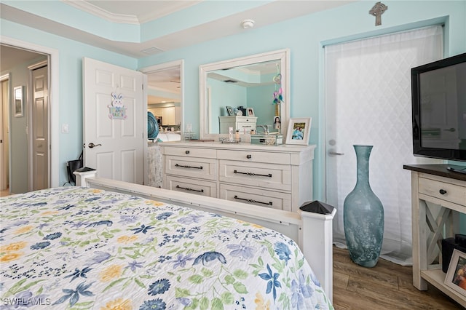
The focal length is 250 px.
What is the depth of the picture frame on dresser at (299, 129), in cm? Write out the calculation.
Endpoints: (298, 118), (298, 144)
Physical span ≈ 26.4 cm
Span in pixels = 144 − 118 = 26 px
Distance from the camera = focal length × physical span ÷ span in pixels = 250 × 26.4 ÷ 26 = 253.8 cm
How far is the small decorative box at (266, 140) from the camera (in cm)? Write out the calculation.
Endpoints: (250, 139), (283, 139)
Physical span ≈ 31.6 cm
Span in pixels = 283 − 250 = 33 px
Distance from the camera = focal length × physical span ÷ span in pixels = 250 × 31.6 ÷ 33 = 239.4 cm
